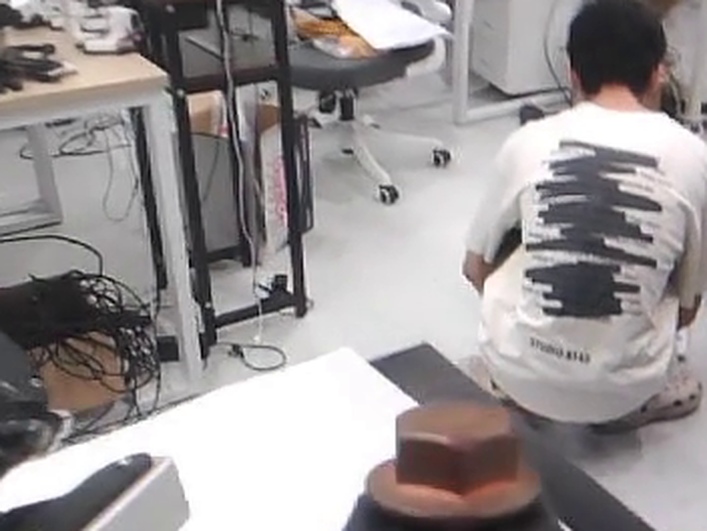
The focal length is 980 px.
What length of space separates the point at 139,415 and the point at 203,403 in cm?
123.5

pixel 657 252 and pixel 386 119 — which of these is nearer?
pixel 657 252

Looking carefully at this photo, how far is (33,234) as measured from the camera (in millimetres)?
3037

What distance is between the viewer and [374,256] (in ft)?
9.27

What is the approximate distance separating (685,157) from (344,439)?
1.17 metres

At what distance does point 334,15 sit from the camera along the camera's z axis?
3.30 m

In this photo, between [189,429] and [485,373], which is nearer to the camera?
[189,429]

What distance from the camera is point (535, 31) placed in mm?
3888

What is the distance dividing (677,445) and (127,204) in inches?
75.85

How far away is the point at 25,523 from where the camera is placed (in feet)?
1.03

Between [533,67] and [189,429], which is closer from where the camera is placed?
[189,429]

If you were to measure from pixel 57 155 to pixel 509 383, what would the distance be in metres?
2.27

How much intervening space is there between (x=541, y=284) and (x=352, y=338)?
734 mm

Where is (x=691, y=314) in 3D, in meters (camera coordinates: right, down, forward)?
(0.703, 0.102, 1.984)

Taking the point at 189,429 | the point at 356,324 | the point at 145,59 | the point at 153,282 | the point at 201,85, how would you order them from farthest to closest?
the point at 153,282 → the point at 356,324 → the point at 201,85 → the point at 145,59 → the point at 189,429

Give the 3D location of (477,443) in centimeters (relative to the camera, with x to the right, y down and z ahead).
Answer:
(1.3, 1.9, 10.2)

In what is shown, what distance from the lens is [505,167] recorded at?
6.315ft

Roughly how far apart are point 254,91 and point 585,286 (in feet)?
4.08

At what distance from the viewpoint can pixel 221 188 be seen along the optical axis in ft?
8.86

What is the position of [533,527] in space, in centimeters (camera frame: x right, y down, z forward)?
(1.9, 2.8, 10.2)

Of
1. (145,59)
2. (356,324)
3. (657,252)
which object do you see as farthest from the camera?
(356,324)

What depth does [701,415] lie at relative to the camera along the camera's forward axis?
2.08 m

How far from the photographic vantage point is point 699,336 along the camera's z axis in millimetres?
2362
